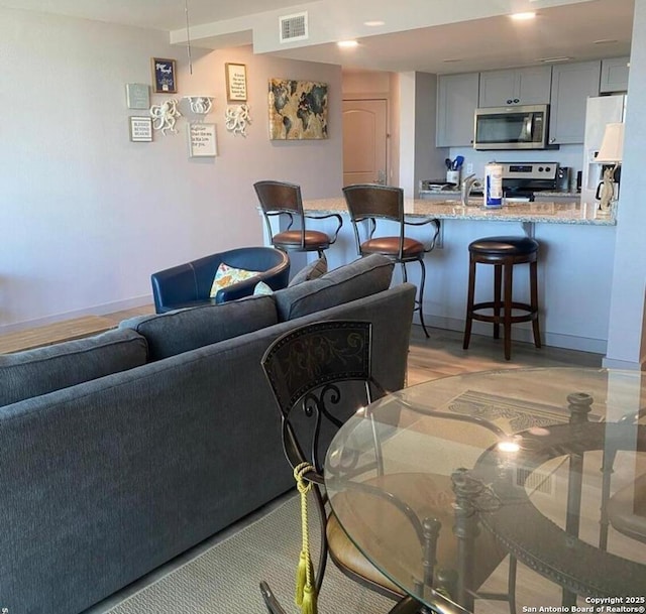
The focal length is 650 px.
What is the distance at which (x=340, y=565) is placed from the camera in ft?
5.02

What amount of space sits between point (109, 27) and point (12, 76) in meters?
0.94

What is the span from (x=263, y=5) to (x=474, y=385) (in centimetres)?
372

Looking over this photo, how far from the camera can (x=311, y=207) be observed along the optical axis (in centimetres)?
499

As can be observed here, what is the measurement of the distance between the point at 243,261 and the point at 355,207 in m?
0.80

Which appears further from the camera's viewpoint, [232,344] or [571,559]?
[232,344]

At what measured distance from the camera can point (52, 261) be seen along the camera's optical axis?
17.2 ft

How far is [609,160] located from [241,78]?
376 cm

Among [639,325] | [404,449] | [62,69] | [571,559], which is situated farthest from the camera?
[62,69]

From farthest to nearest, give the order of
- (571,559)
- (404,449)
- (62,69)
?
(62,69) > (404,449) > (571,559)

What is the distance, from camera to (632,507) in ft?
4.91

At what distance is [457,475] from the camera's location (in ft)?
5.42

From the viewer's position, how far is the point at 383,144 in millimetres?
8742

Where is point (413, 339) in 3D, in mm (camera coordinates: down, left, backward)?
(226, -632, -4551)

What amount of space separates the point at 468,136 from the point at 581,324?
11.9ft

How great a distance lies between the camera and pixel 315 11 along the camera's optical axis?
15.8 ft

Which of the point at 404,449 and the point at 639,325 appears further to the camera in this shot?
the point at 639,325

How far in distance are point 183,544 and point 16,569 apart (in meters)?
0.56

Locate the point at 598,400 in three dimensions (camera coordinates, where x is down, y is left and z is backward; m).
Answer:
(0.30, -0.88, -2.07)

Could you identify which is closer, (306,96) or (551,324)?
(551,324)

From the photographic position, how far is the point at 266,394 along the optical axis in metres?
2.25

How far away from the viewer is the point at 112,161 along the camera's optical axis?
5.49 m

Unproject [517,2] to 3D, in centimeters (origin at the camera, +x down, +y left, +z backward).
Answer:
(-185, -118, -394)
